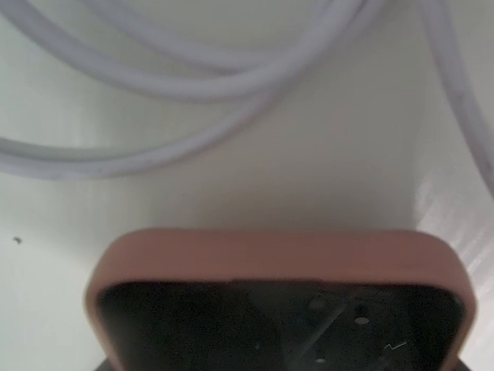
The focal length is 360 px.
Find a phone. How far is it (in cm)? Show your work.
Location: (281, 343)
Opposite edges: (105, 350), (457, 353)
Span in the image = sqrt((457 - 105)**2 + (353 - 350)**2) = 352 px
Real span ~ 7.2 cm
Distance = focal length * real span / span in the image = 360 * 7.2 / 352 = 7.4 cm
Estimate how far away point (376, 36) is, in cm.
7.0
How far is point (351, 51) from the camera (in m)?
0.07
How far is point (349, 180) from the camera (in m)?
0.09
